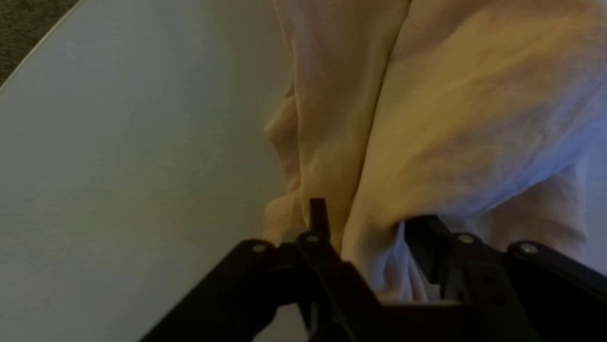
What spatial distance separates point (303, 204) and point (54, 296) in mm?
236

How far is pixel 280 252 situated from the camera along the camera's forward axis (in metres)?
0.12

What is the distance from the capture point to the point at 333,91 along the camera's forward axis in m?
0.20

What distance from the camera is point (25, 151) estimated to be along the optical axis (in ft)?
0.84

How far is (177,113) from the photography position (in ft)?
0.76

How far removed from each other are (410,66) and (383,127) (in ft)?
0.11

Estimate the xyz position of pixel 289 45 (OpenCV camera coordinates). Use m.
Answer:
(-0.007, -0.066, 0.190)

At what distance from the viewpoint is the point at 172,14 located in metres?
0.21

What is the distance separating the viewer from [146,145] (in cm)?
24.3

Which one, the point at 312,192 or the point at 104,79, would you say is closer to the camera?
the point at 312,192

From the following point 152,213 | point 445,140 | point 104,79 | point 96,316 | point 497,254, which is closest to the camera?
point 497,254

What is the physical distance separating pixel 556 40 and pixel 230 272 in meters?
0.15

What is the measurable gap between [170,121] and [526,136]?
0.658 feet

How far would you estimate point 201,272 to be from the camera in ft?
0.88

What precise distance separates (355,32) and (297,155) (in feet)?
0.25

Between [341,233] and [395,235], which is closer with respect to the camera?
[395,235]

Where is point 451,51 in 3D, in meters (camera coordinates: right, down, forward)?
(0.069, -0.056, 0.167)

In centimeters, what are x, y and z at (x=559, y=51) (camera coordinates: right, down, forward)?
(10.2, -4.7, 14.3)

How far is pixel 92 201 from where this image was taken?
262mm

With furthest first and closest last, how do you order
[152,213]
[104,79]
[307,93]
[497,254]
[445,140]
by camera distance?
[152,213]
[104,79]
[307,93]
[445,140]
[497,254]

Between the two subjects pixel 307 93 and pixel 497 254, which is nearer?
pixel 497 254

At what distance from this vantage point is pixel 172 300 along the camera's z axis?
0.918 feet

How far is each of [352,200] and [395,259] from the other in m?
0.04
